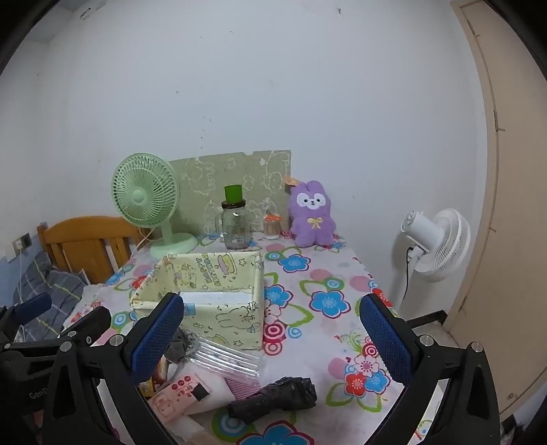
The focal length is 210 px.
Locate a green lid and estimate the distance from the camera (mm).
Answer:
(234, 194), 581 mm

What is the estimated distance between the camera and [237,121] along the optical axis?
2.033 feet

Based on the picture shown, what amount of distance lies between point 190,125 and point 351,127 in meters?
0.554

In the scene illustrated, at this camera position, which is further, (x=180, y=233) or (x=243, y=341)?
(x=180, y=233)

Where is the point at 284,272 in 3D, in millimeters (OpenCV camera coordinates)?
(29, 91, 496)

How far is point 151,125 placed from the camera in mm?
601

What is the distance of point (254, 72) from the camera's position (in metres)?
0.550

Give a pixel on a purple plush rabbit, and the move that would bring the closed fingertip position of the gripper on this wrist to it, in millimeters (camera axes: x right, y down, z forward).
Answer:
(313, 216), offset (120, -90, 482)

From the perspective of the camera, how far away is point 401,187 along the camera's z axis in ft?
2.316

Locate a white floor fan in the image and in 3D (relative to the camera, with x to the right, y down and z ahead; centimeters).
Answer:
(434, 246), at (57.5, 4.4, 58.1)

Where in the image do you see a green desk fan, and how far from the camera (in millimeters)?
(147,202), 481 millimeters

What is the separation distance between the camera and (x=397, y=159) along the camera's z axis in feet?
2.189

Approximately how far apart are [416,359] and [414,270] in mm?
780

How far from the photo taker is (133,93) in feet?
1.766

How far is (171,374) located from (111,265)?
868 mm

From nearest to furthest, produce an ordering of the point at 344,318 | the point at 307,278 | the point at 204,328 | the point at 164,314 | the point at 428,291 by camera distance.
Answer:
the point at 164,314 < the point at 204,328 < the point at 344,318 < the point at 307,278 < the point at 428,291

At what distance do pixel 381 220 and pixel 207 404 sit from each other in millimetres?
809

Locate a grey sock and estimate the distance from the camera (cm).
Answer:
(179, 346), 23.0 cm

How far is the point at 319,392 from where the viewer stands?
21.3cm

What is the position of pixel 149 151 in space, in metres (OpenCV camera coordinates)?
(-0.449, -0.304, 0.638)

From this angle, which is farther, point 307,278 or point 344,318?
point 307,278

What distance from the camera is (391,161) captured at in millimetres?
671

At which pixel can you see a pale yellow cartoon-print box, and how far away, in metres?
(202,315), 0.255 metres
